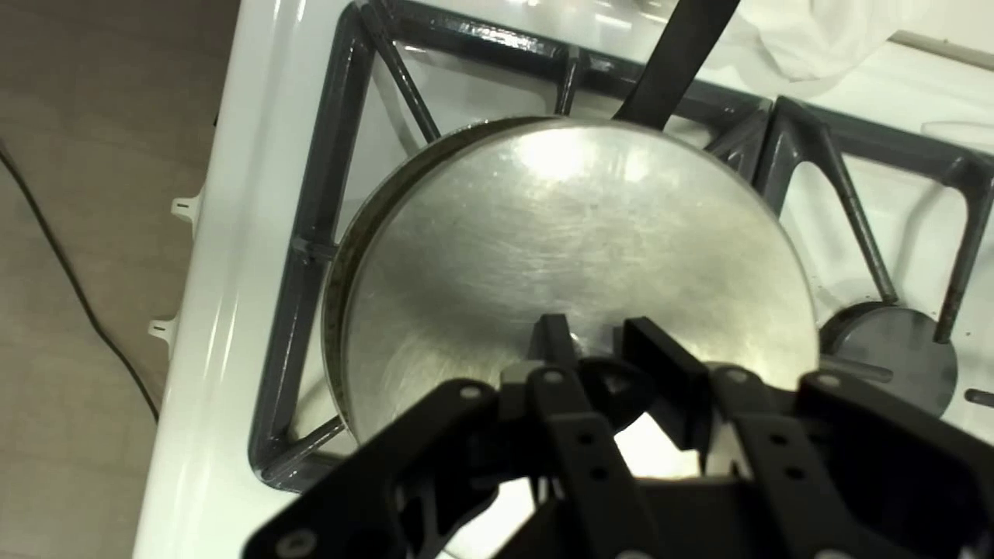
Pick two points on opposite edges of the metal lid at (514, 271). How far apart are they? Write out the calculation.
Physical span ≈ 13.3 cm
Edge pixels: (346, 292), (786, 239)
Apparent span = √((786 − 346)² + (292 − 239)²) = 443 px
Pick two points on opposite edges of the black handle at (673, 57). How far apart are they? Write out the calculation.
Physical span ≈ 1.9 cm
Edge pixels: (655, 47), (697, 71)
Apparent span = √((697 − 655)² + (71 − 47)²) = 48 px
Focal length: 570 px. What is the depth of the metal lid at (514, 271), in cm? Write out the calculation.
Depth = focal length × physical span / apparent span = 570 × 13.3 / 443 = 17.1 cm
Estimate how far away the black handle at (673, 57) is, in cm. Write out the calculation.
Depth = focal length × physical span / apparent span = 570 × 1.9 / 48 = 22.6 cm
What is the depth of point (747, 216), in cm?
17.2
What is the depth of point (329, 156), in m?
0.288
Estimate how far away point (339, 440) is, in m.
0.298
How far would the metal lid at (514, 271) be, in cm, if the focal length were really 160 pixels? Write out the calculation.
Depth = focal length × physical span / apparent span = 160 × 13.3 / 443 = 4.8 cm
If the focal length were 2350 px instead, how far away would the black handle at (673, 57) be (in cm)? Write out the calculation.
Depth = focal length × physical span / apparent span = 2350 × 1.9 / 48 = 93.0 cm
